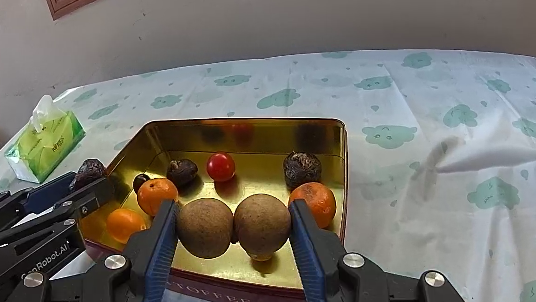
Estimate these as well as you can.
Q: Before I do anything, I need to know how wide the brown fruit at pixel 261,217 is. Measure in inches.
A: 0.9 in
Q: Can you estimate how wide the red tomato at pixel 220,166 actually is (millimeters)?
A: 29 mm
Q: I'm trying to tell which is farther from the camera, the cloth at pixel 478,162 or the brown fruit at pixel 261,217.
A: the cloth
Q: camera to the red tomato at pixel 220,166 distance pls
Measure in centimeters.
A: 29.0 cm
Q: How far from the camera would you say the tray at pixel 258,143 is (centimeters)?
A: 31.6 cm
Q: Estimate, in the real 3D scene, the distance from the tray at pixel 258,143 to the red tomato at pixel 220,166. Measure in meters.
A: 0.054 m
